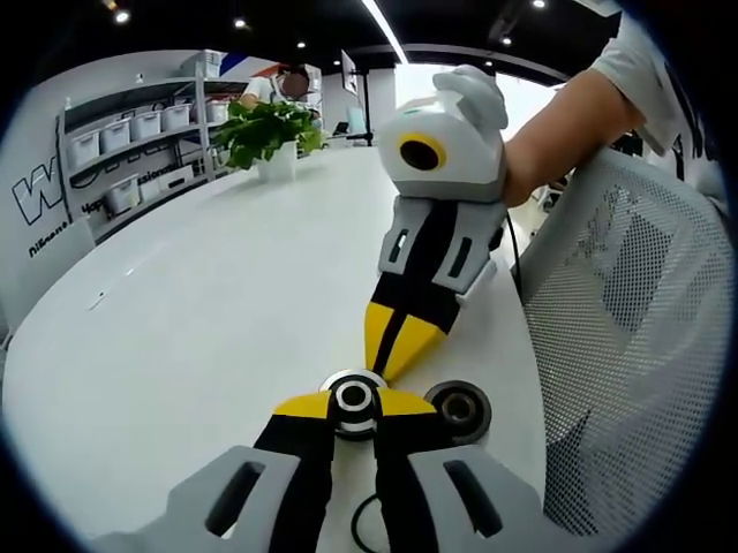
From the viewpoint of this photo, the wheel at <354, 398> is 5.0 inches away.
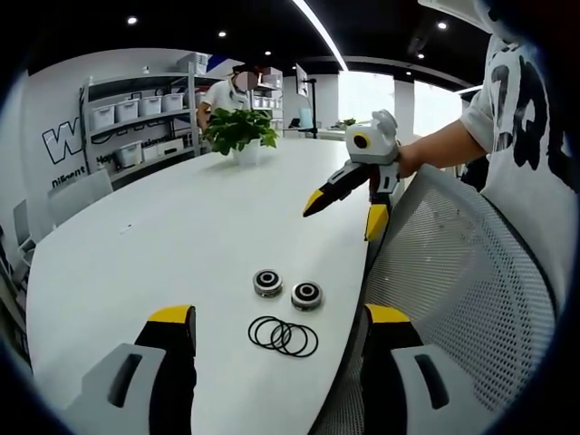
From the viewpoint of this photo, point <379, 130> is 9.1 inches away.
